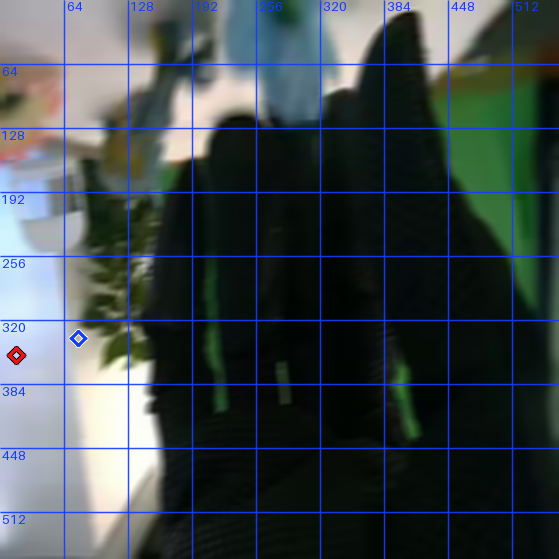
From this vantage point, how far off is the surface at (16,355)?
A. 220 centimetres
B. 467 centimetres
A
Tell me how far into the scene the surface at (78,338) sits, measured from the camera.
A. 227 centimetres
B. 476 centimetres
A
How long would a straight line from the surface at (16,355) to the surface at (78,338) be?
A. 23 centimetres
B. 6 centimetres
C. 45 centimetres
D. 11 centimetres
C
